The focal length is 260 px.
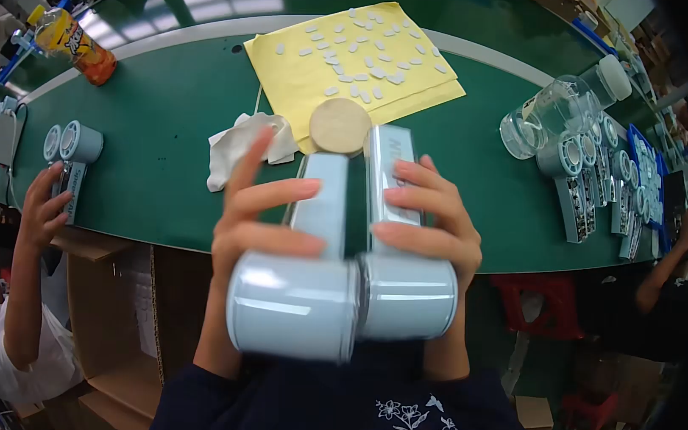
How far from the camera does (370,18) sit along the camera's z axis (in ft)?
0.951

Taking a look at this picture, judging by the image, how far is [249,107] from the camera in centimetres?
27.1

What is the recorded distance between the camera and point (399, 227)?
14.5 centimetres

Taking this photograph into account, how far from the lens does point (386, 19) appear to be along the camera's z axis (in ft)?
0.957

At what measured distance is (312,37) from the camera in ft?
0.913

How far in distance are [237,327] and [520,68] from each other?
99.1cm

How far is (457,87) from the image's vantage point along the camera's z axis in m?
0.291

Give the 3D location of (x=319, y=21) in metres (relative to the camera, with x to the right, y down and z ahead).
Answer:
(-0.025, -0.262, 0.282)

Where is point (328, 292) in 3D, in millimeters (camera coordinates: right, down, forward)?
(-6, 34, 109)

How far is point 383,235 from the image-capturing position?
146 millimetres

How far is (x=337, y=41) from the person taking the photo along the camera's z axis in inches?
11.15

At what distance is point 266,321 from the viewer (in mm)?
101

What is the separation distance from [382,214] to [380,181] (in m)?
0.024

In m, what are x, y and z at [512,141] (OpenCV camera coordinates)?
(0.222, -0.093, 0.279)
